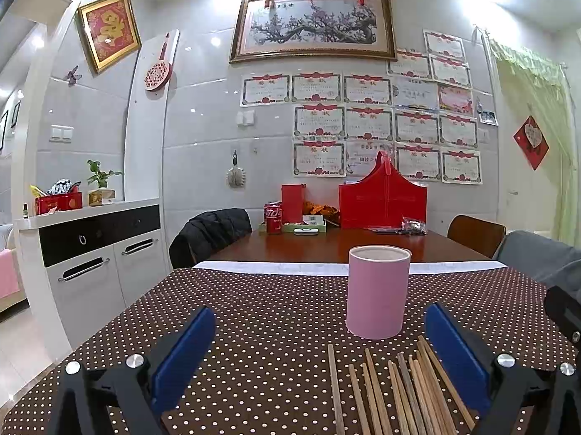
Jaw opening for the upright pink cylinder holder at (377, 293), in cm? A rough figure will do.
8 cm

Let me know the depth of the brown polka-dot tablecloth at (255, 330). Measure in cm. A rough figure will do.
32 cm

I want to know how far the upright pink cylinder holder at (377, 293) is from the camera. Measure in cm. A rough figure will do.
29 cm

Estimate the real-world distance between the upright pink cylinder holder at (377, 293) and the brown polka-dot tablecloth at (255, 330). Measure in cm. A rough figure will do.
17 cm

